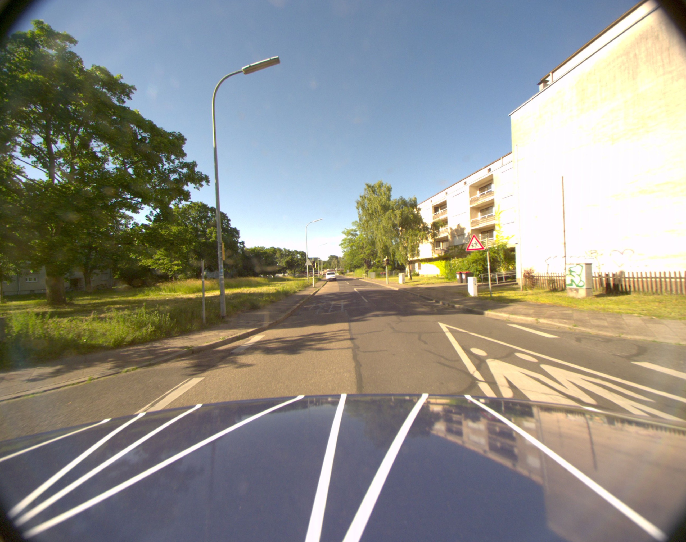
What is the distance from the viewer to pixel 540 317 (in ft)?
24.2

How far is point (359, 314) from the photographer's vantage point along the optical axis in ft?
31.4

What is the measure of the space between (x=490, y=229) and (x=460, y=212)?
15.2 ft

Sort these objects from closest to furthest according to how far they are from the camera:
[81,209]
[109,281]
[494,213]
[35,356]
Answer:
[35,356] < [81,209] < [494,213] < [109,281]

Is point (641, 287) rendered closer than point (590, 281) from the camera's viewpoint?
No

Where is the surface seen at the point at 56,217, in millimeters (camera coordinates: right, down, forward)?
(-9852, -1899, 8236)

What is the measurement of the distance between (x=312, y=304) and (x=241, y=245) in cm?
4363

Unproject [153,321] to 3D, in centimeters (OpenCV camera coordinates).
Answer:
(-525, 132, 664)

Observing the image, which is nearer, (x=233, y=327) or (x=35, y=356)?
(x=35, y=356)

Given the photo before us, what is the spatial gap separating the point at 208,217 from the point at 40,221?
135 feet

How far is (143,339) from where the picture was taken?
19.7 feet

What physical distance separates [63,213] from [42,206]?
1.74 metres

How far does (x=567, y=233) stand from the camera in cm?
1373

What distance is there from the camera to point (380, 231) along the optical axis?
1049 inches

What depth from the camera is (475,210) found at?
3064cm

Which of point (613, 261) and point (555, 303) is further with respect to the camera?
point (613, 261)

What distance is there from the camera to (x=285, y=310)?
11540 millimetres

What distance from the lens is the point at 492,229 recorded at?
29.1m

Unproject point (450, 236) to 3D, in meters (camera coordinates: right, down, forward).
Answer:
(15.28, -5.33, 34.66)

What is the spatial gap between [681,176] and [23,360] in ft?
69.1

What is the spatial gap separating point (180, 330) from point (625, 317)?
1240 centimetres

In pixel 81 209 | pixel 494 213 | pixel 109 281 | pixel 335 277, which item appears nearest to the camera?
pixel 81 209

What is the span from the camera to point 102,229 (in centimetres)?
993
